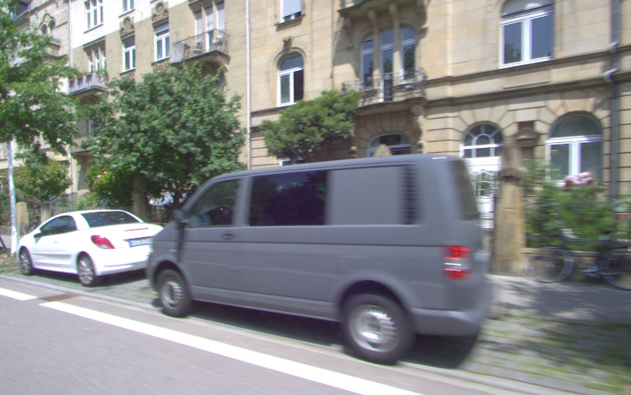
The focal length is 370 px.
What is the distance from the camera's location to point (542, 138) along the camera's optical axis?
1187 centimetres

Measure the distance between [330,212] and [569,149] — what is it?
37.6 feet

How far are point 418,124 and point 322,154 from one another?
426 cm

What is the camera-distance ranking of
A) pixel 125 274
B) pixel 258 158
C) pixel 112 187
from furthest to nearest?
pixel 258 158 > pixel 112 187 > pixel 125 274

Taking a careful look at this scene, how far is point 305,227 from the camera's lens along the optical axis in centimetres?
398

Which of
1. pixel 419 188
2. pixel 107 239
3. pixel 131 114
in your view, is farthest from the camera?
pixel 131 114

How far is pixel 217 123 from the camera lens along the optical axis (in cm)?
1317

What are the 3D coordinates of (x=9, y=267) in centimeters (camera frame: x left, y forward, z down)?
(732, 868, 162)

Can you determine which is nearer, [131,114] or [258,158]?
[131,114]

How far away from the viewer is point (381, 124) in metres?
14.4

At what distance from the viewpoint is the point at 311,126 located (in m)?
12.6

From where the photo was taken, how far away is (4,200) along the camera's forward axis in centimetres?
1976

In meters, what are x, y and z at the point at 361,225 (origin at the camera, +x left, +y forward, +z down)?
(-0.44, 3.68, 0.26)

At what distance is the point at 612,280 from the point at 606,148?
6.96 m

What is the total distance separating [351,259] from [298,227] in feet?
2.35

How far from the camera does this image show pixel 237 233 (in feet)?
14.6

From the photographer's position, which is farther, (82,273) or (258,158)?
(258,158)

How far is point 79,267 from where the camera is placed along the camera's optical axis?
7.08 m

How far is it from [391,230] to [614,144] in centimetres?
1095

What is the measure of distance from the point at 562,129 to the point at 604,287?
757cm

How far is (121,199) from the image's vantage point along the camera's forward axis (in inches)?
579

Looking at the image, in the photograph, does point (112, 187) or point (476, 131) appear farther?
point (112, 187)

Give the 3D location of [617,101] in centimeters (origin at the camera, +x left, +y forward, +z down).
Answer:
(-852, 1093, -260)
